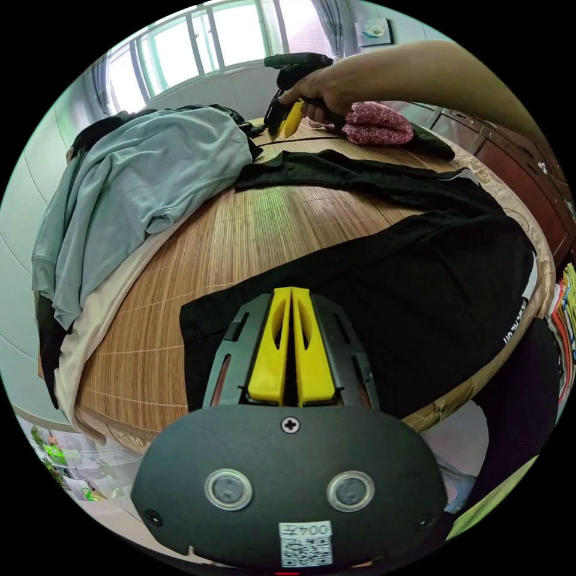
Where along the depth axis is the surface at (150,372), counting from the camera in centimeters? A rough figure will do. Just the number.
16
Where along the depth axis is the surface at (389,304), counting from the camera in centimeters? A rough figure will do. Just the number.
17
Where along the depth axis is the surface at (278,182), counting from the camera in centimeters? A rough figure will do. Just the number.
32
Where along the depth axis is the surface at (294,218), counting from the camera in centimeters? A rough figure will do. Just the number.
26
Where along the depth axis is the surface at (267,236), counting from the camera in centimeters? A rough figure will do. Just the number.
25
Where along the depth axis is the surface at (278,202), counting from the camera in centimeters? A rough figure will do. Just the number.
29
